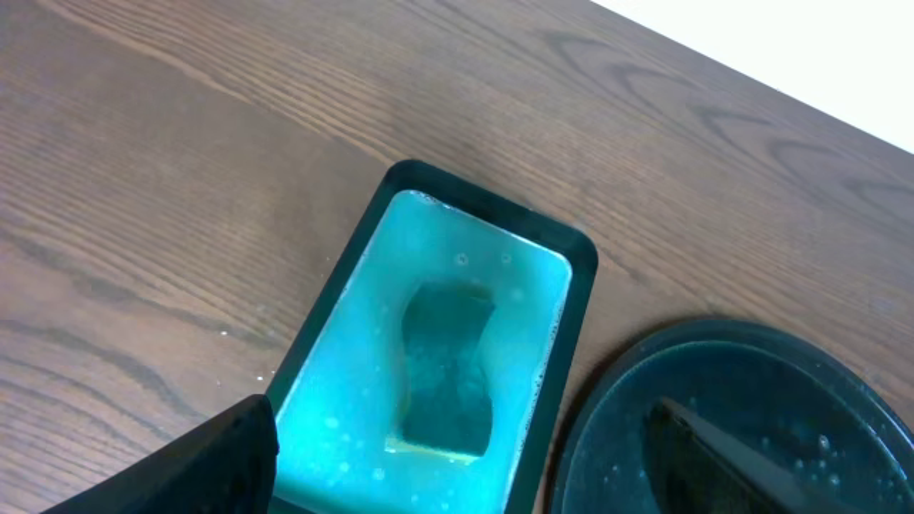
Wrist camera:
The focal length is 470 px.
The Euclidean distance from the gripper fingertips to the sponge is twenty-four centimetres.
